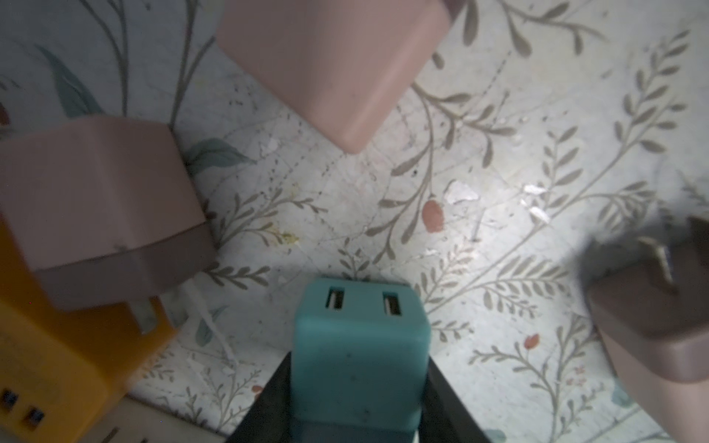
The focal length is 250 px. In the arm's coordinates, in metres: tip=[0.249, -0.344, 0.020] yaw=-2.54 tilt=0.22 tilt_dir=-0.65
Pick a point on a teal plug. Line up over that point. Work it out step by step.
Teal plug: at (358, 326)
Going straight down, the gripper lands at: (354, 361)
Offset right in the picture: about 0.002 m
Offset up in the picture: about 0.028 m
Picture right, in the arm's axes = (cos(yaw), sin(yaw)) = (cos(-2.54), sin(-2.54)) = (-0.824, -0.566)
Picture up, in the arm's axes = (-sin(yaw), cos(yaw)) = (0.566, -0.824)
Move = offset right * picture right + offset up * picture up = 0.002 * (-0.824, -0.566) + 0.028 * (0.566, -0.824) = (0.014, -0.024) m
Goal = tip + move = (0.249, -0.344) + (0.014, -0.024) = (0.263, -0.368) m
Length of the move = sqrt(0.014^2 + (-0.024)^2) = 0.028 m
Already lined up (within 0.02 m)? 0.028 >= 0.02, so no
